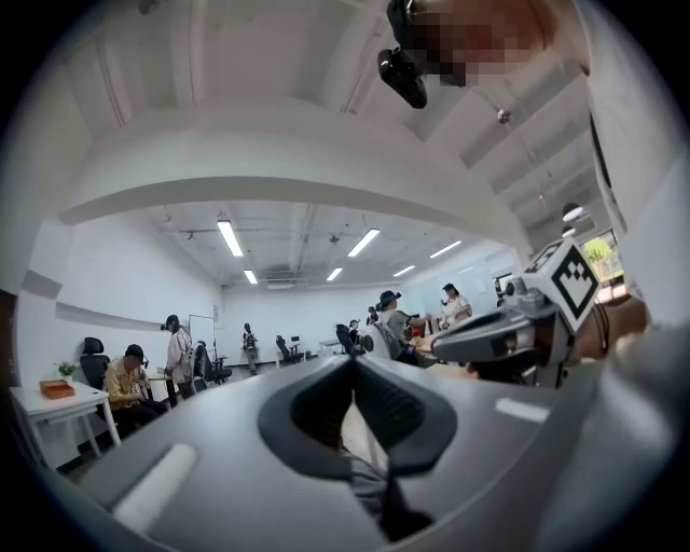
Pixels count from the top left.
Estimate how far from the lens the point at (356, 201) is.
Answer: 1258 mm
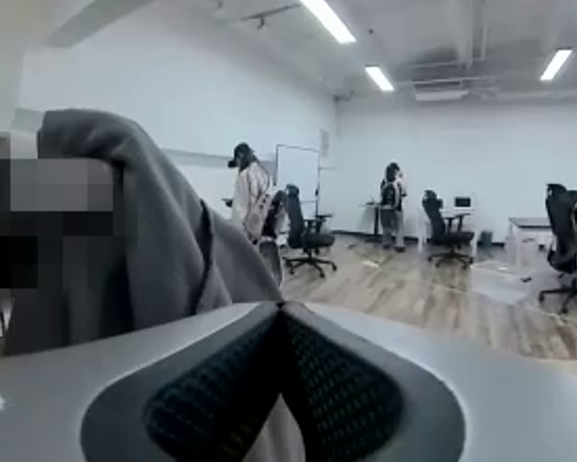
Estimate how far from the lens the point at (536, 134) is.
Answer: 4609 mm
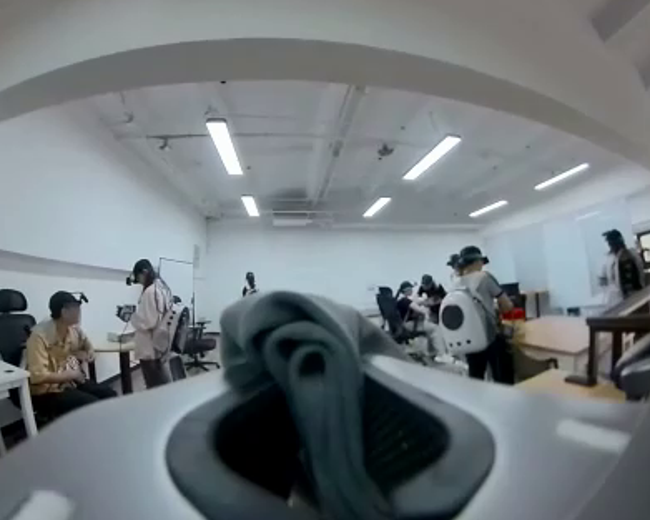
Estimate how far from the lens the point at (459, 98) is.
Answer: 1048 mm
